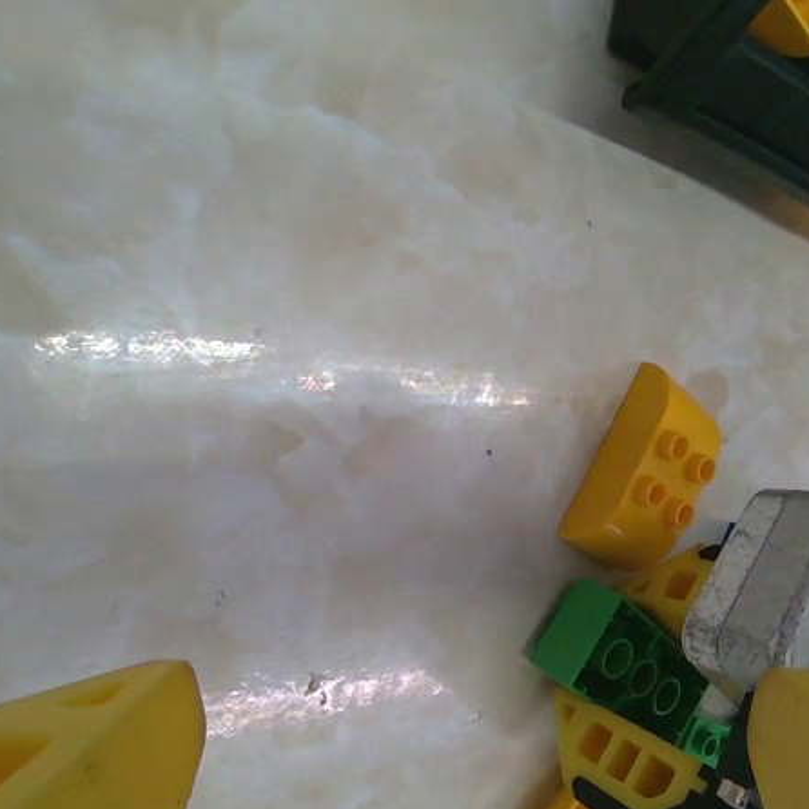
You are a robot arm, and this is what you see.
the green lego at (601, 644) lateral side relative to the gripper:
Right.
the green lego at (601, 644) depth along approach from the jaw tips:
0.10 metres.
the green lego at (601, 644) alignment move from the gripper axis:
0.04 metres to the right / 0.08 metres down.
